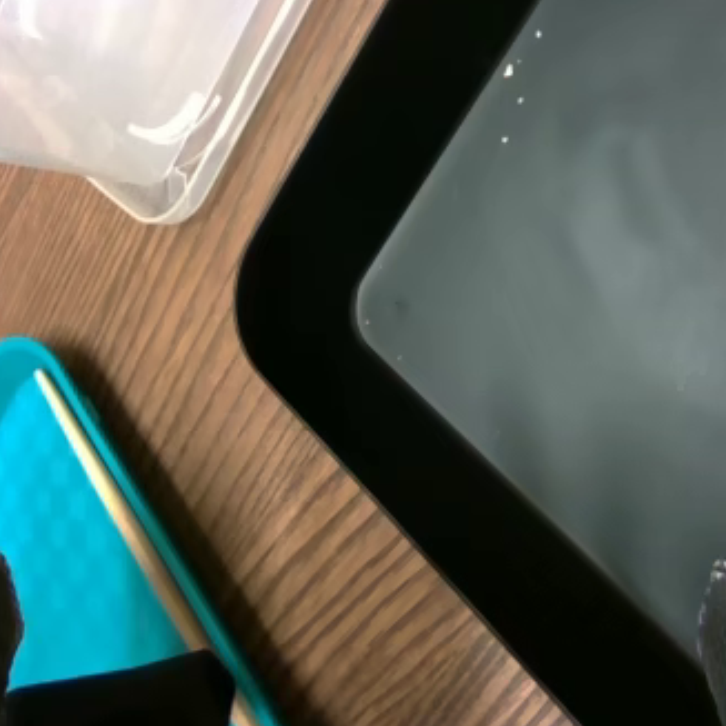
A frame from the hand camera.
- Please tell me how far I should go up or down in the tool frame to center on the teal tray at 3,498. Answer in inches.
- Shift 5 in down.
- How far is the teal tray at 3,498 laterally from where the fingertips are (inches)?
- Estimate: 6 in left.
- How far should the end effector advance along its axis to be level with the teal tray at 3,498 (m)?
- Approx. 0.19 m.
